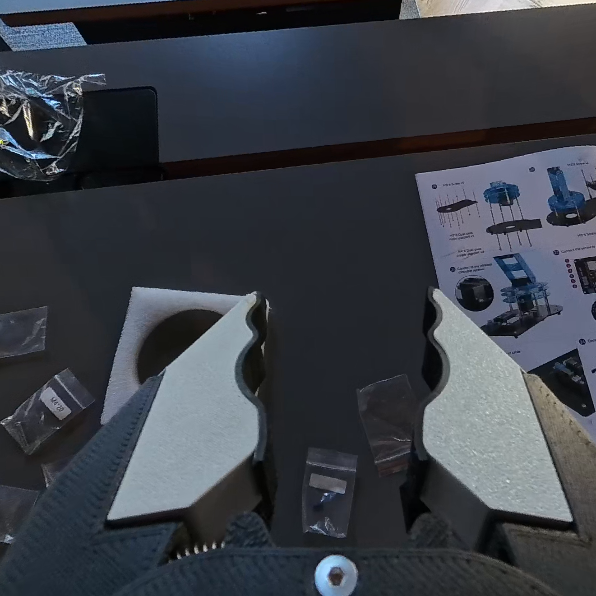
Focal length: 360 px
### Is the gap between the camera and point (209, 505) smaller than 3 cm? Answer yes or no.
No.

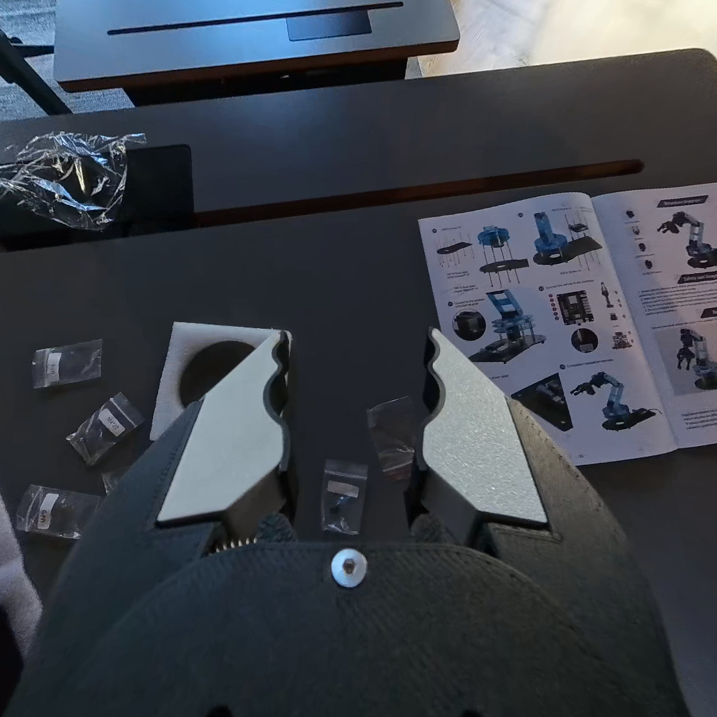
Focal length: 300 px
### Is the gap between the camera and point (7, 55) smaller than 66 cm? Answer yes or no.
No.

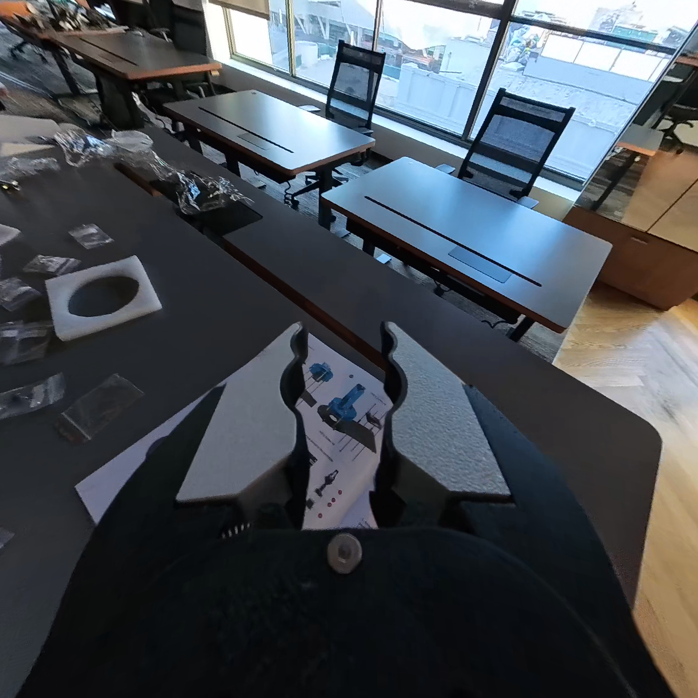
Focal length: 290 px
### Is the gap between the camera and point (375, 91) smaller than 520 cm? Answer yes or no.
Yes.

